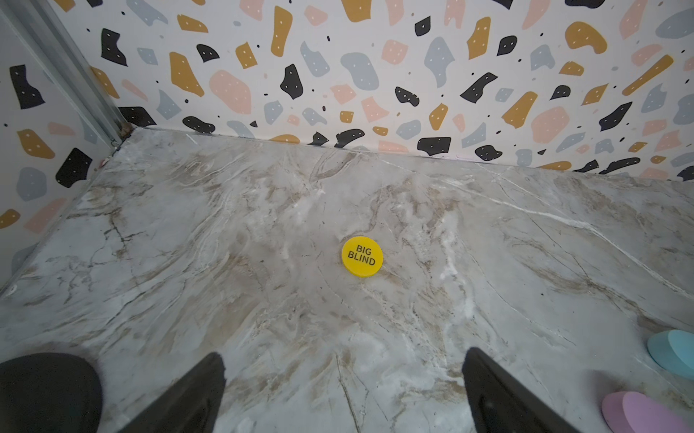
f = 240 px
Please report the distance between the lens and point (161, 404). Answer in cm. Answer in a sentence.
From the viewpoint of this photo, point (161, 404) is 6.8 centimetres away.
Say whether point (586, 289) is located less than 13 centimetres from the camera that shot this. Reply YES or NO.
NO
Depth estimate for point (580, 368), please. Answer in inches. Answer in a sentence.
Looking through the camera, point (580, 368) is about 9.8 inches away.
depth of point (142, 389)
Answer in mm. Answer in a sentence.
The depth of point (142, 389) is 208 millimetres.
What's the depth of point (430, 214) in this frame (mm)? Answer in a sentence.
Point (430, 214) sits 343 millimetres from the camera.
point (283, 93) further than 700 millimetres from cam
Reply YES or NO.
NO
